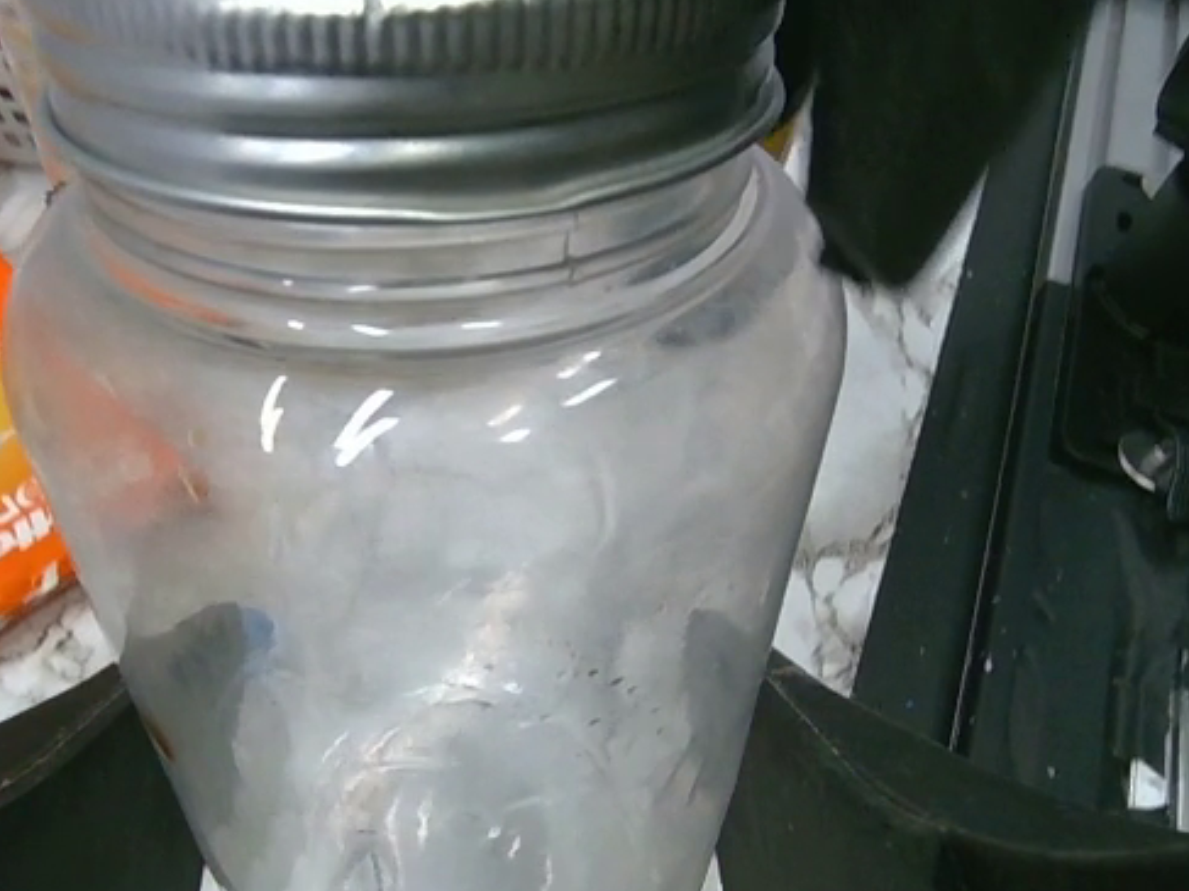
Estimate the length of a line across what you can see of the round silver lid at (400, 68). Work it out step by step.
Actual size ≈ 4.2 cm
Edges: (45, 68), (772, 68)
Apparent size = 772 − 45 = 727 px
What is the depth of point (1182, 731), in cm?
29.8
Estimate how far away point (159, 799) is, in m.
0.112
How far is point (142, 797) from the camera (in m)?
0.108
